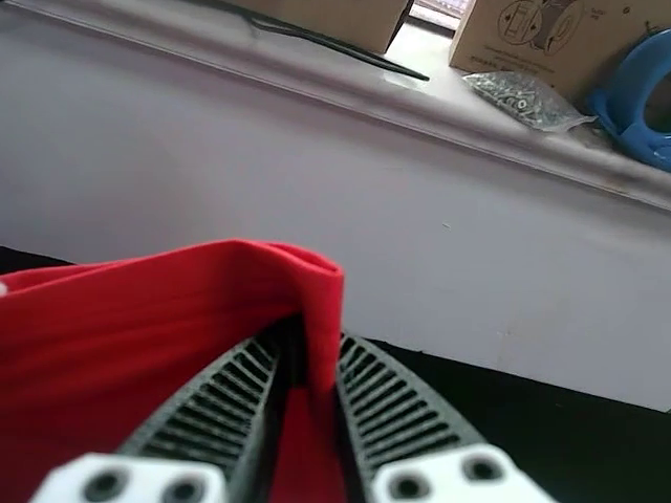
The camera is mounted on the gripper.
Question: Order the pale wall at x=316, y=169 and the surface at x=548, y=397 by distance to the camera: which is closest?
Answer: The pale wall at x=316, y=169

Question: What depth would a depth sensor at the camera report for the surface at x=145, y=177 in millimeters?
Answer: Around 414 mm

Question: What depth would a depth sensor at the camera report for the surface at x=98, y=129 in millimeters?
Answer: Around 391 mm

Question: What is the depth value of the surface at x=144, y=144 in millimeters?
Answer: Around 396 mm

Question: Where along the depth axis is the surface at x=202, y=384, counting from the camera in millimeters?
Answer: Around 102 mm

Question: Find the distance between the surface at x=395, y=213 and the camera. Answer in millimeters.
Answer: Around 412 mm

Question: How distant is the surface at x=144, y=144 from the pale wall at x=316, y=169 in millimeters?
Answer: Around 145 mm

